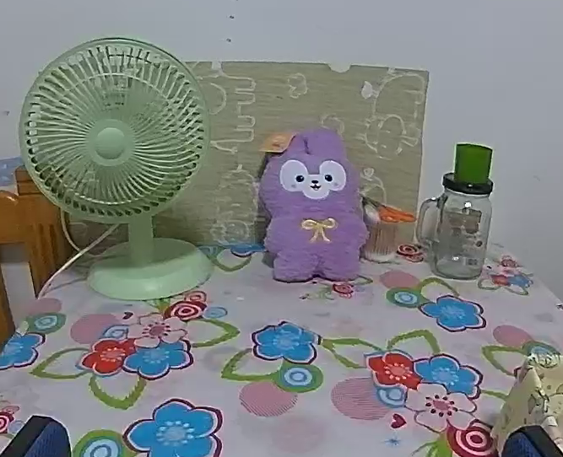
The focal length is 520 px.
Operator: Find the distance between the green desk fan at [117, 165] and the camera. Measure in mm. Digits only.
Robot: 544
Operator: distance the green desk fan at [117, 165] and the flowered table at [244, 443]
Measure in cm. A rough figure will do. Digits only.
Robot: 32
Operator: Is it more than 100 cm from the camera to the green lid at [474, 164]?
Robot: no
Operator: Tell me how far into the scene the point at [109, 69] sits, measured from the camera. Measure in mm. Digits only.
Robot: 516
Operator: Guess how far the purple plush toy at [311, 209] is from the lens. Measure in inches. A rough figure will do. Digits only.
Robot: 27
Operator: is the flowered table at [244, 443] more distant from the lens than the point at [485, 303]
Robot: no
